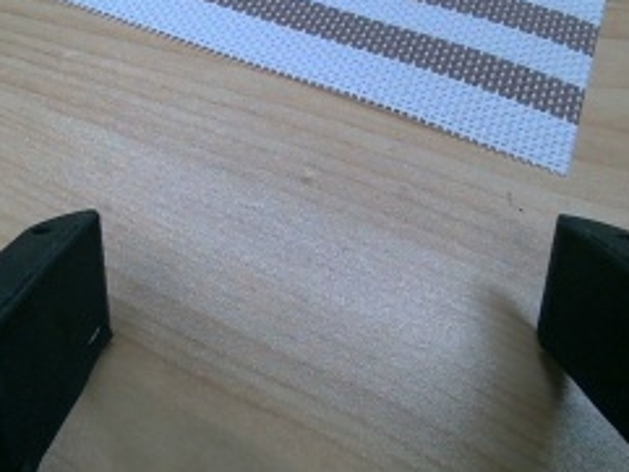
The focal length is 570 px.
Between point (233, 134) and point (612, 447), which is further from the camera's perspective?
point (233, 134)

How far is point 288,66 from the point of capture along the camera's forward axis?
0.440 feet

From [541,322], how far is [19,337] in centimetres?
8.9

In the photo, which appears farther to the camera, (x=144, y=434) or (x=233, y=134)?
(x=233, y=134)

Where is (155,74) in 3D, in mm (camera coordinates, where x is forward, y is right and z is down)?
(131, -38, -39)

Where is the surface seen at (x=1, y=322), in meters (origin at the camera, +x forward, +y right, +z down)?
(0.060, -0.034, 0.009)

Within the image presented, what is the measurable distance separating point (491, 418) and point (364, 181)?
0.171 ft

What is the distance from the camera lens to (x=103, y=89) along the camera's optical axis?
0.422 feet

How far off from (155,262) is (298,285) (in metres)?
0.03

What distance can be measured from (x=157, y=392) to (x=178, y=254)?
27 mm

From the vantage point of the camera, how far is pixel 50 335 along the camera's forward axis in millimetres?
71

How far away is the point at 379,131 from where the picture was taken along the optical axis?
0.422ft

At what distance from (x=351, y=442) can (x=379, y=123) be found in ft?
0.22

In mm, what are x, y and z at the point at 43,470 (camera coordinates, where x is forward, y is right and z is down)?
(94, -46, 40)

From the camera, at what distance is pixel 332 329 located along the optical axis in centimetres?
10.9

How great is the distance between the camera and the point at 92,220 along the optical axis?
8.4 cm

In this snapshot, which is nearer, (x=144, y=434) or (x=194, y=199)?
(x=144, y=434)

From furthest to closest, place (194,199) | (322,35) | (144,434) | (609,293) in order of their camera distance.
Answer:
(322,35) > (194,199) > (144,434) > (609,293)

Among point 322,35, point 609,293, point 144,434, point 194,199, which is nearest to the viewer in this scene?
point 609,293

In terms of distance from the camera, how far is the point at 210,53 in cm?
13.5

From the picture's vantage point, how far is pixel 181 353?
0.343 ft

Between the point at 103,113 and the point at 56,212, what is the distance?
0.03 meters

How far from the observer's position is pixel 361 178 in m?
0.12
